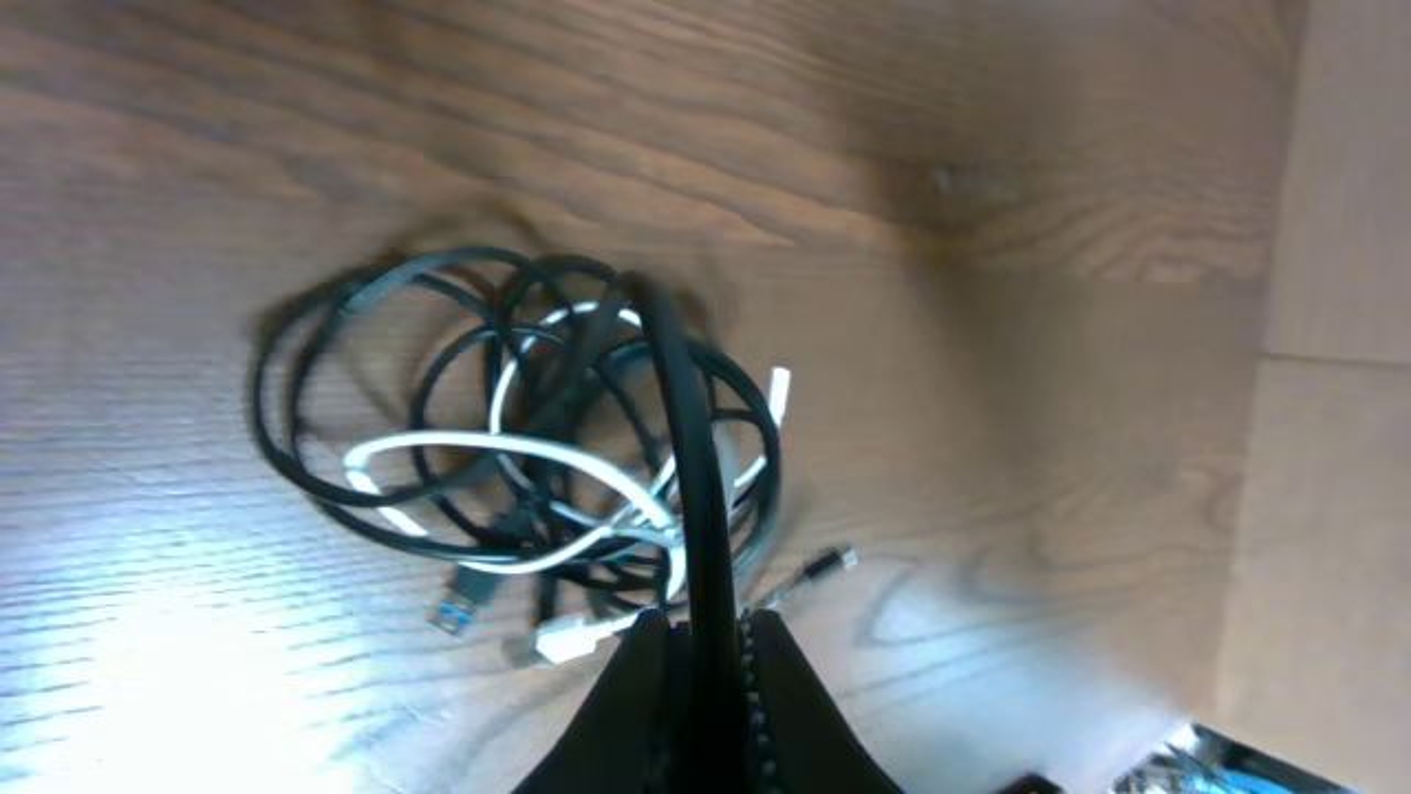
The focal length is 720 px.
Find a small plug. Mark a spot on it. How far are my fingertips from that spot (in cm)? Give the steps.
Where the fingertips would meet: pixel (703, 651), depth: about 9.5 cm
Small plug: pixel (472, 585), depth: about 26.8 cm
Ahead = object depth - fingertip depth = 26.8 - 9.5 = 17.3 cm
Right of the fingertips: about -8.8 cm
Down from the fingertips: about 3.7 cm
Straight-line distance = sqrt(ahead^2 + right^2 + down^2) = sqrt(17.3^2 + (-8.8)^2 + 3.7^2) = 19.8 cm
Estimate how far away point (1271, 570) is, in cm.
72.5
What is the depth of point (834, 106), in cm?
34.1
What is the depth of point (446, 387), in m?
0.253
